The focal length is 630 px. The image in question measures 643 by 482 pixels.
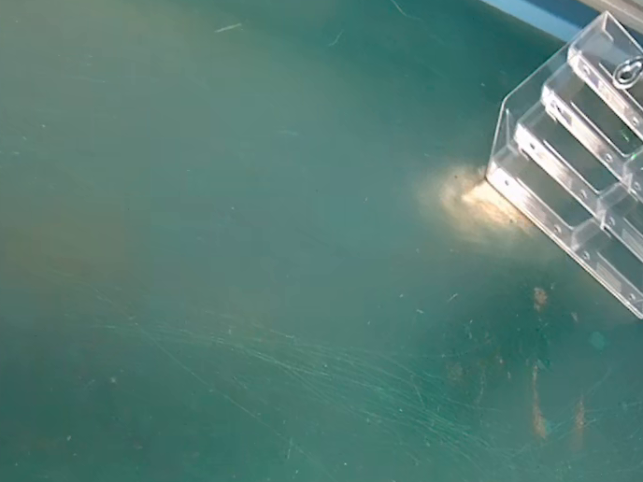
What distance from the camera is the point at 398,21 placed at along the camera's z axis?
540 mm

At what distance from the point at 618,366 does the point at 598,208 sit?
0.121 meters

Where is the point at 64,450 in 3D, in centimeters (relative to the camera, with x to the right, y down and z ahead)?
(-11.3, 8.6, 25.4)

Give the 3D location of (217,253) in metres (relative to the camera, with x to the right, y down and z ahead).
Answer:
(-0.059, 0.009, 0.344)

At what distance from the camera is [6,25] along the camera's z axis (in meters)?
0.326

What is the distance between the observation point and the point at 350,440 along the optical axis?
345 mm

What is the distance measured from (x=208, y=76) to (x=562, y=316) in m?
0.319

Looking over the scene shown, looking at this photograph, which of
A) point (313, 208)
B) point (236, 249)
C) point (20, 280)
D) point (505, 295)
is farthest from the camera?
point (505, 295)

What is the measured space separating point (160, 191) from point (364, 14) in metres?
0.251

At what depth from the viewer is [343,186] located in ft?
1.392

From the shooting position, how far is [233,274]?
34.4cm

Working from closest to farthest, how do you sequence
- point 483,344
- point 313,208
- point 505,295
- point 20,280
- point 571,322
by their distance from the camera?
1. point 20,280
2. point 313,208
3. point 483,344
4. point 505,295
5. point 571,322

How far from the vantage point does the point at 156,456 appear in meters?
0.277

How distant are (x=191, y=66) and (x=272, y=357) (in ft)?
0.567

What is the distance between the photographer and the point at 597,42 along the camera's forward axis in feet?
1.743

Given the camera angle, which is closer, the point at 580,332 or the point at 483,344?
the point at 483,344

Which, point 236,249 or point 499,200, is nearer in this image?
point 236,249

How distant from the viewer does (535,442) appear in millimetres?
434

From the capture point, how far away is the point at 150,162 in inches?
13.50

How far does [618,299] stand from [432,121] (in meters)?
0.224

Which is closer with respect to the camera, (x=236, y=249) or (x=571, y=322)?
(x=236, y=249)

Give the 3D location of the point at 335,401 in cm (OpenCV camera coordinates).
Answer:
(0.7, 8.7, 35.0)

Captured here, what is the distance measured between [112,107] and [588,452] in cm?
39.2
